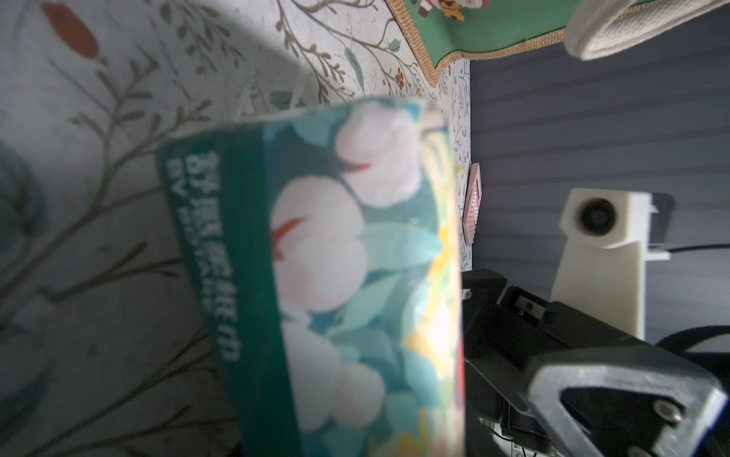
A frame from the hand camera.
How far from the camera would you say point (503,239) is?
Point (503,239) sits about 23.6 inches away.
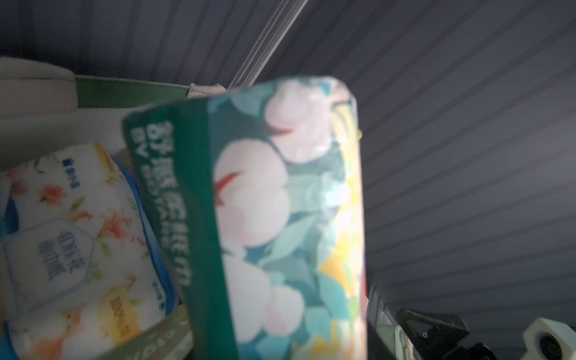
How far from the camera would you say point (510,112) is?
Point (510,112) sits about 14.5 inches away.
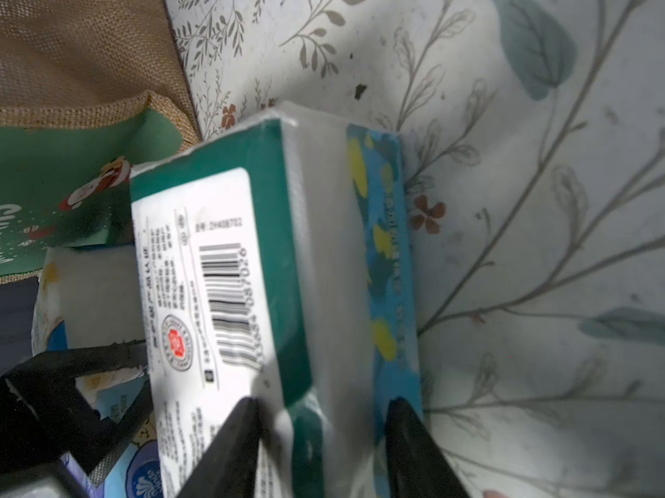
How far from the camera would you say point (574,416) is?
Point (574,416) sits about 3.6 inches away.
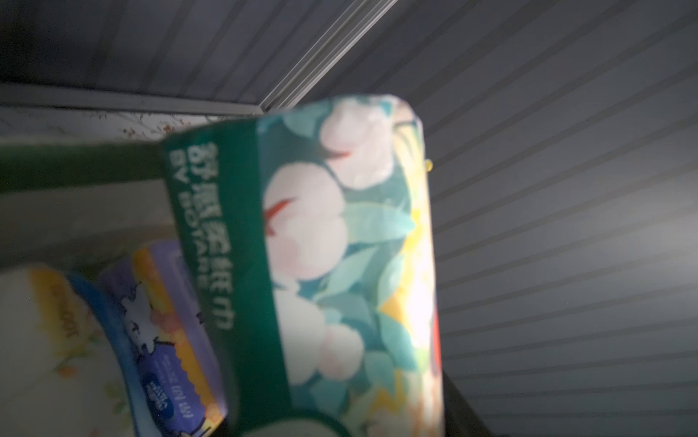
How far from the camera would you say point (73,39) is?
Point (73,39) sits about 9.3 inches away.
